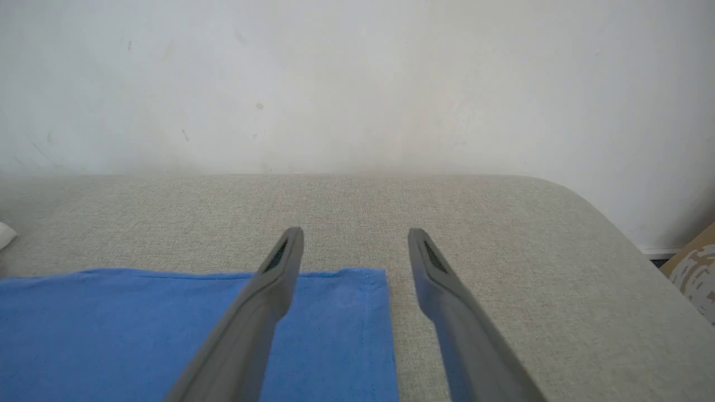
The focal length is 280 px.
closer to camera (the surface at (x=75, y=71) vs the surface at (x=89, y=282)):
The surface at (x=89, y=282).
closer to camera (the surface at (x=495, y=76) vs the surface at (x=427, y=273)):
The surface at (x=427, y=273).
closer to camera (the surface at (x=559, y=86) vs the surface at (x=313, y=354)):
The surface at (x=313, y=354).
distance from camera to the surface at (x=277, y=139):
17 inches.
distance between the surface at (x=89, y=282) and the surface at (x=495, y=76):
19 inches.
